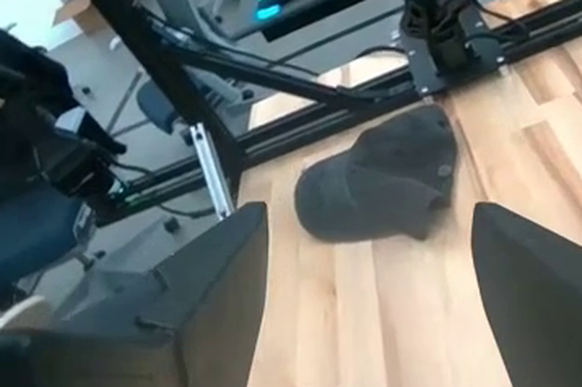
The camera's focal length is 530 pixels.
the hat at <371, 194> max extent - 19.3 centimetres
width of the hat at <371, 194> in scene - 13.7 centimetres
depth of the hat at <371, 194> - 60.0 centimetres
